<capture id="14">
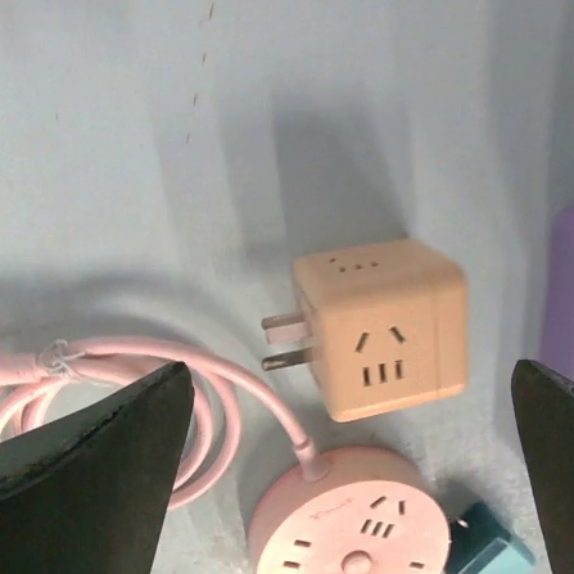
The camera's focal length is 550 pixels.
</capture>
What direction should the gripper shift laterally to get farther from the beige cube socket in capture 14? left
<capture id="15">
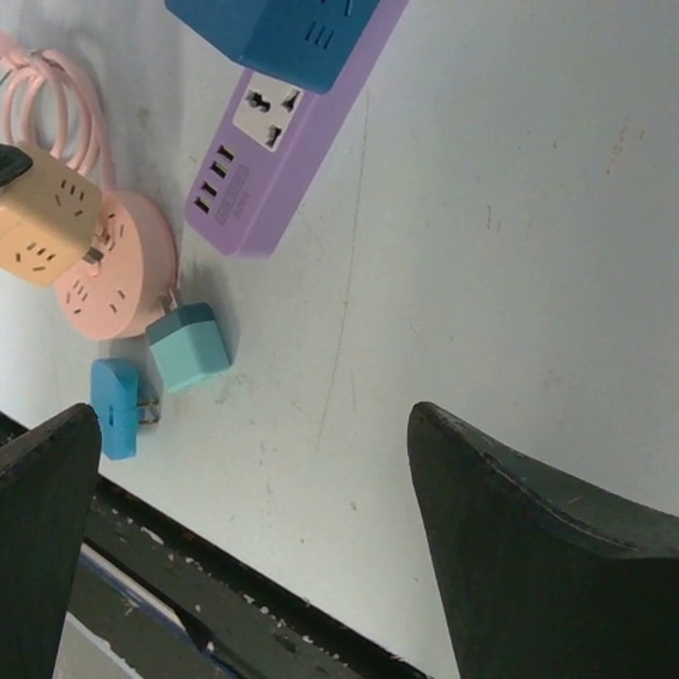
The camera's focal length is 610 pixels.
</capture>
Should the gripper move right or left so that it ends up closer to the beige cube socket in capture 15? left
